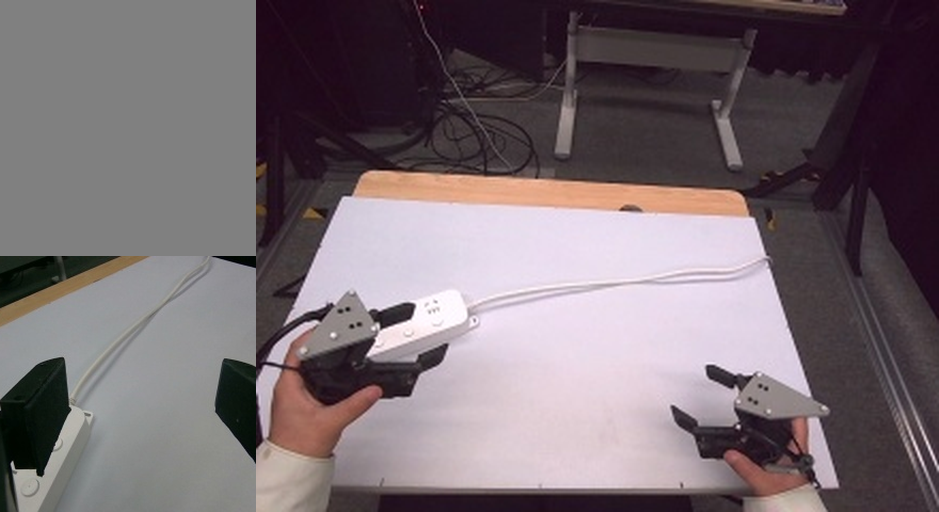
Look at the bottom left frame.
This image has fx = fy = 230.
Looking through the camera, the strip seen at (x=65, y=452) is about 21.7 centimeters away.
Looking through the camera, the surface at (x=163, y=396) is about 29.5 centimeters away.
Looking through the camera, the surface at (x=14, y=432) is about 7.5 centimeters away.
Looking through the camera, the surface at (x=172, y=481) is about 22.5 centimeters away.
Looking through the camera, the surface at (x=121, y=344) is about 36.5 centimeters away.
